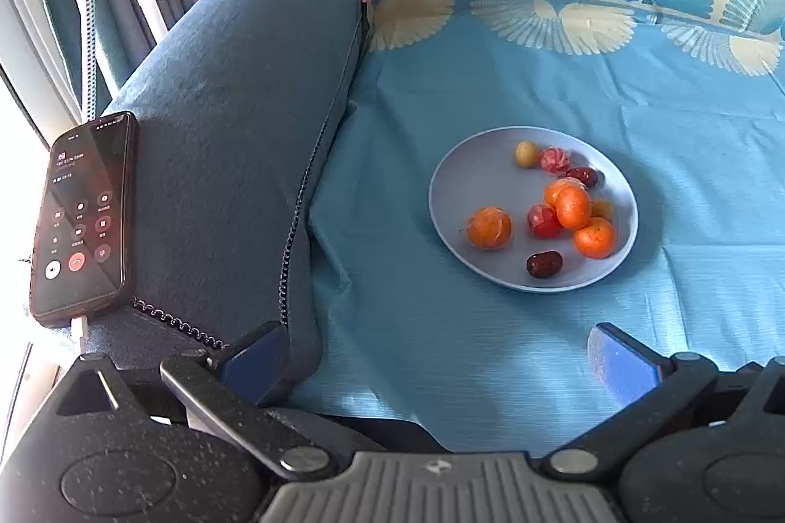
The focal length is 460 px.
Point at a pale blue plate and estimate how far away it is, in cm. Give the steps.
Location: (462, 187)
Endpoints: (427, 200), (638, 219)
Size in the image = sqrt((638 - 427)^2 + (219 - 200)^2) = 212 px
Physical size ≈ 20.3 cm
Depth = focal length * physical size / size in the image = 460 * 20.3 / 212 = 44.0 cm
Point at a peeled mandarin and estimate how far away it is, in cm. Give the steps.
Location: (490, 228)
Endpoints: (464, 228), (512, 228)
Size in the image = 512 - 464 = 48 px
Physical size ≈ 4.2 cm
Depth = focal length * physical size / size in the image = 460 * 4.2 / 48 = 40.2 cm
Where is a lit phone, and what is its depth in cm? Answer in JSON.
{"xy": [83, 218], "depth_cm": 22.4}
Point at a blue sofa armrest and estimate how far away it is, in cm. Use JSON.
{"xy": [240, 125], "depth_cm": 33.3}
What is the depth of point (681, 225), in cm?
42.9
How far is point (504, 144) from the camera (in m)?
0.480
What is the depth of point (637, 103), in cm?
55.1
